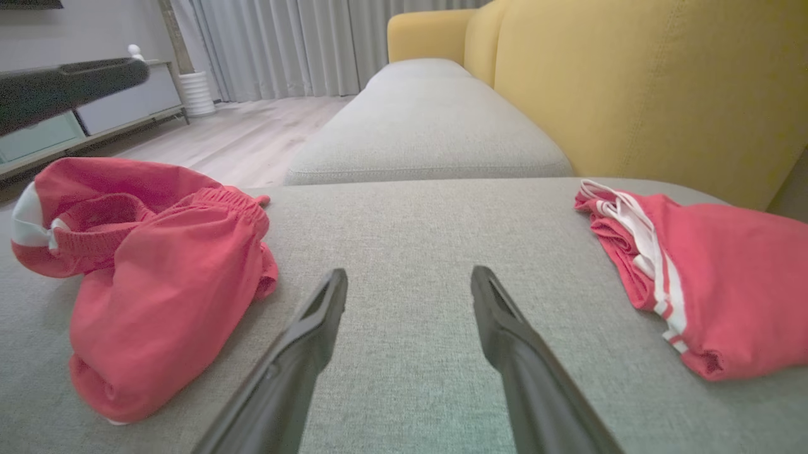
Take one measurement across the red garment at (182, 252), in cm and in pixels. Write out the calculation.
Physical span ~ 12.5 cm
Opposite edges: (76, 300), (266, 215)
Apparent span = sqrt((266 - 76)**2 + (300 - 215)**2) = 208 px
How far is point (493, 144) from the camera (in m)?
0.571
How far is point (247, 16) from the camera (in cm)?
303.7
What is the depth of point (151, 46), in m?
2.481
